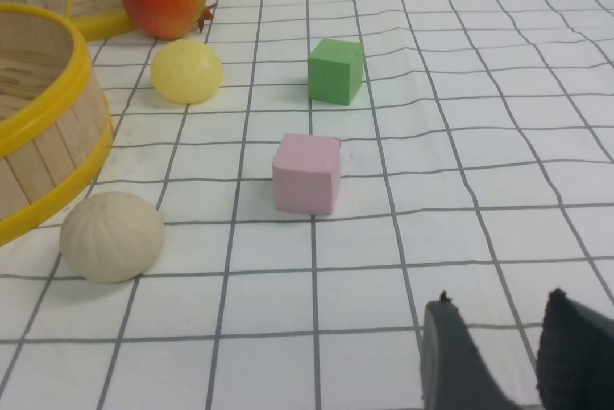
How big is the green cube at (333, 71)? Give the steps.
Real size ~ 4.7 cm
Opposite edges: (331, 102), (337, 39)
Size in the image = sqrt((337 - 331)**2 + (102 - 39)**2) = 63 px
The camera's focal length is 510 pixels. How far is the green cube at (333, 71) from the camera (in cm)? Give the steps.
Depth = focal length * real size / size in the image = 510 * 4.7 / 63 = 38.0 cm
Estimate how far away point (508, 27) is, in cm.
46.8
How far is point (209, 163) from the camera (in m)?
0.347
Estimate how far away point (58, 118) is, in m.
0.300
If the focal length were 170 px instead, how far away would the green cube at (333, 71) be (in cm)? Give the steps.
Depth = focal length * real size / size in the image = 170 * 4.7 / 63 = 12.7 cm
